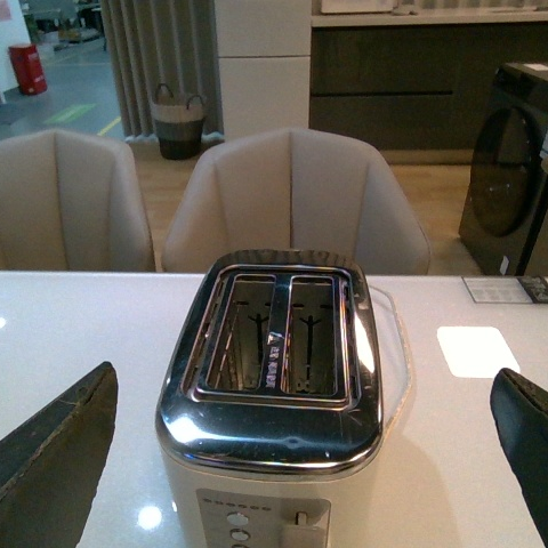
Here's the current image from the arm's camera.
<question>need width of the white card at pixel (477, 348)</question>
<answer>0.093 meters.</answer>
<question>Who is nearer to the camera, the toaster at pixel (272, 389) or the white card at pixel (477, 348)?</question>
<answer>The toaster.</answer>
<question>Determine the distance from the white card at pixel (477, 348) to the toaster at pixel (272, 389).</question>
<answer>0.419 meters.</answer>
